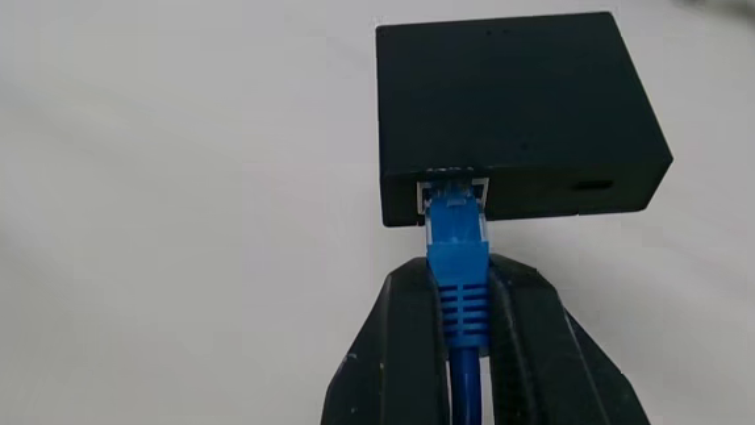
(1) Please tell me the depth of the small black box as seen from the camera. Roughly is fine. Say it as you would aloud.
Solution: one hundred two millimetres
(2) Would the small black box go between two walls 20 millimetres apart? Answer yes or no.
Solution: no
